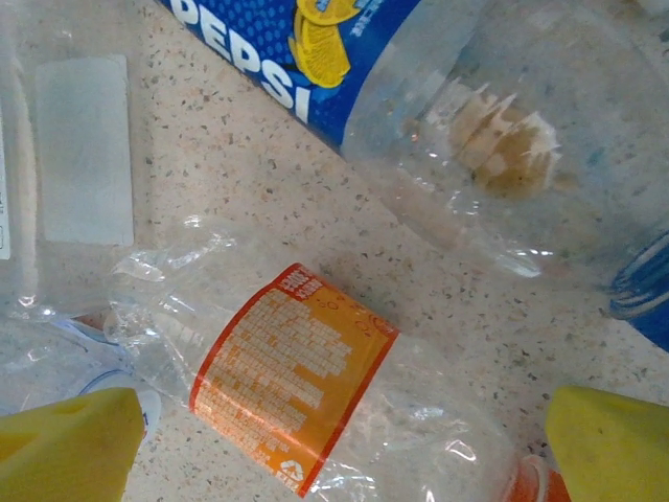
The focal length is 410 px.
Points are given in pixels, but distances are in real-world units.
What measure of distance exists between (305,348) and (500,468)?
0.208 ft

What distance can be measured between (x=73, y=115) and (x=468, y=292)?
19.6cm

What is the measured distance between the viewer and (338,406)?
10.3 centimetres

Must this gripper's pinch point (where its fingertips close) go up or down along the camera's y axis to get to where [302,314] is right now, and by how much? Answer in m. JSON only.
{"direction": "up", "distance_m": 0.018}

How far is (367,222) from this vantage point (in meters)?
0.15

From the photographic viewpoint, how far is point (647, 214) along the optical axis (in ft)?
0.40

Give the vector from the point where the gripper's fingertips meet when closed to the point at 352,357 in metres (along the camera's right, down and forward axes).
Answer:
(0.003, -0.007, 0.016)

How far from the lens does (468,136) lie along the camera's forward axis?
3.39 inches

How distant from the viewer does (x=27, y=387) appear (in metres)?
0.23

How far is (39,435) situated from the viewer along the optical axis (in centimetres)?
6.8

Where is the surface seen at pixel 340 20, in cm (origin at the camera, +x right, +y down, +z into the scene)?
(0.1, -5.0, 8.7)

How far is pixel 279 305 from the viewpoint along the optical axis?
118 millimetres

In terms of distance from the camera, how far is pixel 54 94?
0.20 m

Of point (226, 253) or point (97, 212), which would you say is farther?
point (97, 212)

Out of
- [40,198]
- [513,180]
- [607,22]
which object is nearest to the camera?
[513,180]

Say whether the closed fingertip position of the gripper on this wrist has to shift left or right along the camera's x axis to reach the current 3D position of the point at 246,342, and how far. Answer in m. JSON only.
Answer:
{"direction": "left", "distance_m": 0.026}

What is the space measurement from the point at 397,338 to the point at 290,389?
1.44 inches

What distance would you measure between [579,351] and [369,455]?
0.258ft

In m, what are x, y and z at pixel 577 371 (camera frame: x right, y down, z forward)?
(0.079, 0.038, 0.132)

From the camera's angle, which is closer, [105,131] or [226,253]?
[226,253]

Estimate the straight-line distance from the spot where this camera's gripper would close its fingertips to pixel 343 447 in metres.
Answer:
0.02

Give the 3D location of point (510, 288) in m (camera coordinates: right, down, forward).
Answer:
(0.058, 0.011, 0.136)

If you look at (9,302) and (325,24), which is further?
(9,302)

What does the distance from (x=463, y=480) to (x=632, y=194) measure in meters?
0.10

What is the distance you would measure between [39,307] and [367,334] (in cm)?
12.5

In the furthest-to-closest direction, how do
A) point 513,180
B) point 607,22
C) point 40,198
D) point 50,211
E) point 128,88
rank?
point 50,211, point 128,88, point 40,198, point 607,22, point 513,180

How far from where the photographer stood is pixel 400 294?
5.90 inches
